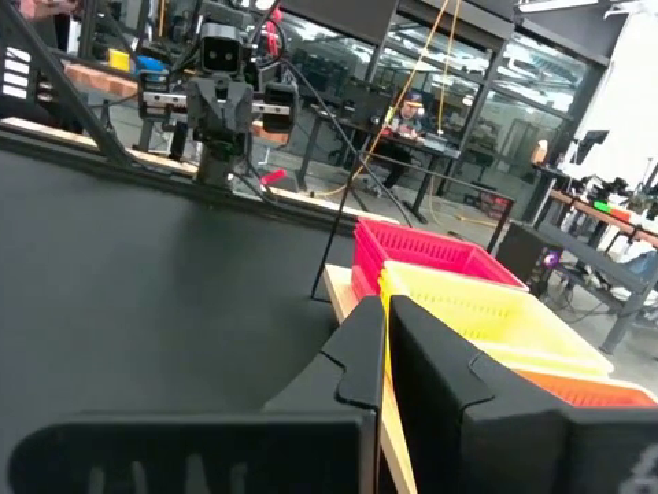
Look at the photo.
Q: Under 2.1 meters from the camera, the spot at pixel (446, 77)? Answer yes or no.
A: no
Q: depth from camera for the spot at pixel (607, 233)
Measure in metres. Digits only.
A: 3.33
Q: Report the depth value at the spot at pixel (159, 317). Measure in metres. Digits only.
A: 0.40
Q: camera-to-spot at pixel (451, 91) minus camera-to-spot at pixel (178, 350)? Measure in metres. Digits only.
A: 3.46
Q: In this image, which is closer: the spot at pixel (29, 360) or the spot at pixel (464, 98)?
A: spot at pixel (29, 360)
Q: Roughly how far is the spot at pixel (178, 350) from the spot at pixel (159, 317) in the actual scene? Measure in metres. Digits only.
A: 0.05
